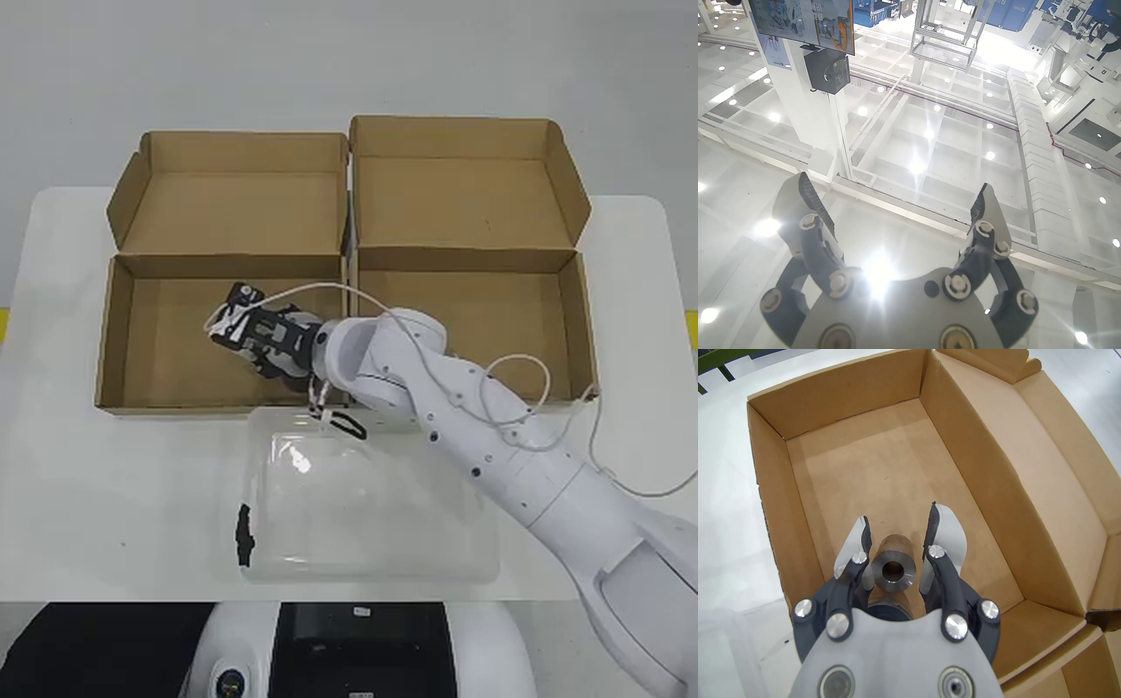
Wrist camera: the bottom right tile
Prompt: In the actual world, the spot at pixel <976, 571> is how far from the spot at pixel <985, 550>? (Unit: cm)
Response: 2.7 cm

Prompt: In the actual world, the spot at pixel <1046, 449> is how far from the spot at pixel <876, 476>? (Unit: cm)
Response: 23.7 cm

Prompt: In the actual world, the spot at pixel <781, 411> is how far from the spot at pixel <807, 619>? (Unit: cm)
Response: 22.2 cm

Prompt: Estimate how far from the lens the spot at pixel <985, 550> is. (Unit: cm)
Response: 18.4 cm

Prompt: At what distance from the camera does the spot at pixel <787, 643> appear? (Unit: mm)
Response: 159 mm

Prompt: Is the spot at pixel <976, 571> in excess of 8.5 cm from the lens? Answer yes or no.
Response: Yes

